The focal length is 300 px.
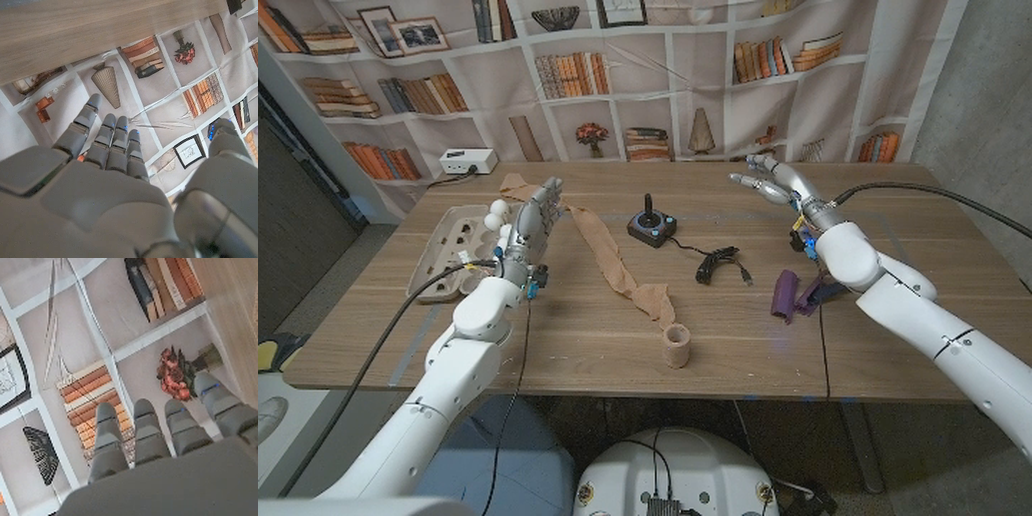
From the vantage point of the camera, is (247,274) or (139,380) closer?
(247,274)

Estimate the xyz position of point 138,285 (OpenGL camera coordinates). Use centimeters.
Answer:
(1.5, 17.2, -55.7)

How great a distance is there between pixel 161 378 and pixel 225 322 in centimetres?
14.2

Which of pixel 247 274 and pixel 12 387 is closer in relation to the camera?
pixel 247 274

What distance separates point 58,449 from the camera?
57.5cm

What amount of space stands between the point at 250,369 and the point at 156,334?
0.181m

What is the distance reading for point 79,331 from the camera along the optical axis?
57.2 cm

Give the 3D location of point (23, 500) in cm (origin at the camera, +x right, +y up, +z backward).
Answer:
(-21.0, -20.7, -58.1)

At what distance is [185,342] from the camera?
0.556 m

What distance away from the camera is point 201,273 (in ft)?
1.661

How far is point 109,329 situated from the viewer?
56.5 centimetres

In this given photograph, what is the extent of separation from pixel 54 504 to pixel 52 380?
221mm

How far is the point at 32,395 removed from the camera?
0.576 metres

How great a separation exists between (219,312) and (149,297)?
13.3cm

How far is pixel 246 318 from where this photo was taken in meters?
0.386

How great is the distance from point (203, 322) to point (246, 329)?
0.158m

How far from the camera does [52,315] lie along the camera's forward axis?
0.585 meters

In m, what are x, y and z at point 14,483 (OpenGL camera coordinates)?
(-0.232, -0.176, -0.585)

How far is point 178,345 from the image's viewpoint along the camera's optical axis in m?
0.557

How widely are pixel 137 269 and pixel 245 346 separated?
0.240 meters
